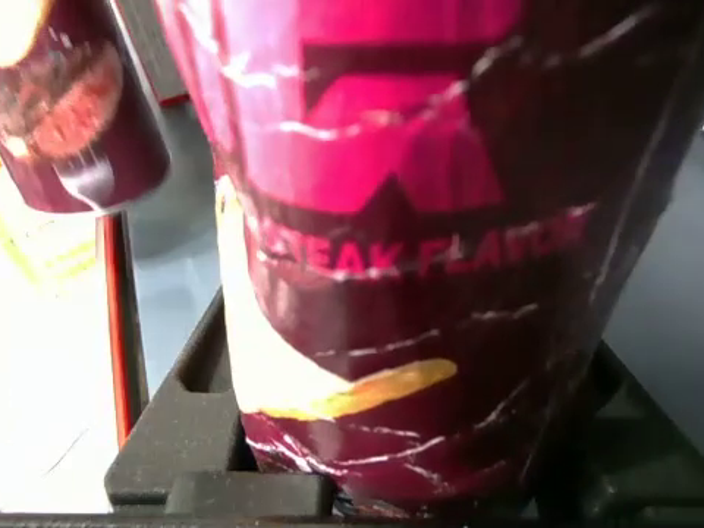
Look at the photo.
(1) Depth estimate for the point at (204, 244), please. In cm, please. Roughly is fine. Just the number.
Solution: 24
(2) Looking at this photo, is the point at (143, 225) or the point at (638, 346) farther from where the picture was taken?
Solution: point at (143, 225)
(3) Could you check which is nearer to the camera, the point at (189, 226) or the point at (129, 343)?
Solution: point at (129, 343)
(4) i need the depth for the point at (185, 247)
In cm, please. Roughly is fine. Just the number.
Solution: 24
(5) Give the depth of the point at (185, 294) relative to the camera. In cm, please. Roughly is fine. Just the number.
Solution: 22
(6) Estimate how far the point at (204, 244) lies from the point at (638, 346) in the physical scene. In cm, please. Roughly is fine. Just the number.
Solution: 20
